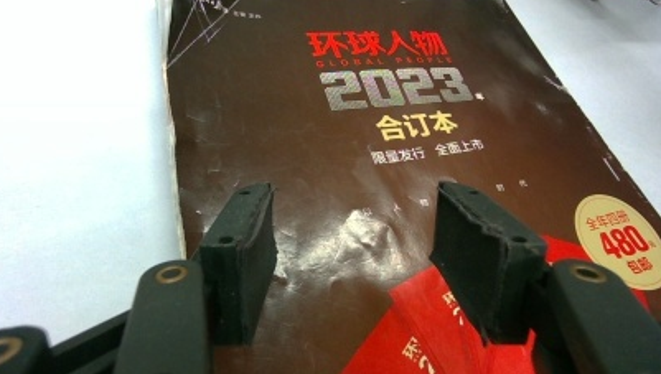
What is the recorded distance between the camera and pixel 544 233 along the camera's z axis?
152 millimetres

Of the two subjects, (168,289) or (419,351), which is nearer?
(168,289)

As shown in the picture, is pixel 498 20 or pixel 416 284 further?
pixel 498 20

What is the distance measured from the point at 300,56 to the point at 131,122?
0.080 meters

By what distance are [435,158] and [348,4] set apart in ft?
0.339

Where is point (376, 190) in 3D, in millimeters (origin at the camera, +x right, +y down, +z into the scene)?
(18, 1, 144)

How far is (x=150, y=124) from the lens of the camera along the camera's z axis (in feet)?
0.469

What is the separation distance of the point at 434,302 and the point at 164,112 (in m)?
0.129

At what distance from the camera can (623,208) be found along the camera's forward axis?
0.556ft

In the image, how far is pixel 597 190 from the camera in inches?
6.76

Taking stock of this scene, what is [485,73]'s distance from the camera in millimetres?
195

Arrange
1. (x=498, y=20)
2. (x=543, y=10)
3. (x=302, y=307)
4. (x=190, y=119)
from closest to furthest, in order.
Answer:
(x=302, y=307) → (x=190, y=119) → (x=498, y=20) → (x=543, y=10)

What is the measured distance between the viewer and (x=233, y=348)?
0.107 metres

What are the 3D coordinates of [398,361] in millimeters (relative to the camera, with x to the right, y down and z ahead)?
(22, 56, 114)

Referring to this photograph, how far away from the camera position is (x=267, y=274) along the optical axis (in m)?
0.088

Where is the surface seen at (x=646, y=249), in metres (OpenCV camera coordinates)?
(0.141, 0.028, 0.160)

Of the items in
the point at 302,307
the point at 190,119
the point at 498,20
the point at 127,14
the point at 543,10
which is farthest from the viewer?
the point at 543,10

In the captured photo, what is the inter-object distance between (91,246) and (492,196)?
0.508 feet

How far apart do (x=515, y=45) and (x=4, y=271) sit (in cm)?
26.1

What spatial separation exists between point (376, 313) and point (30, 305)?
0.348 ft

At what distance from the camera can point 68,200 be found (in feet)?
0.399

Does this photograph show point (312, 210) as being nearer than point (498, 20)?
Yes

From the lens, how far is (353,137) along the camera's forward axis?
0.154 meters
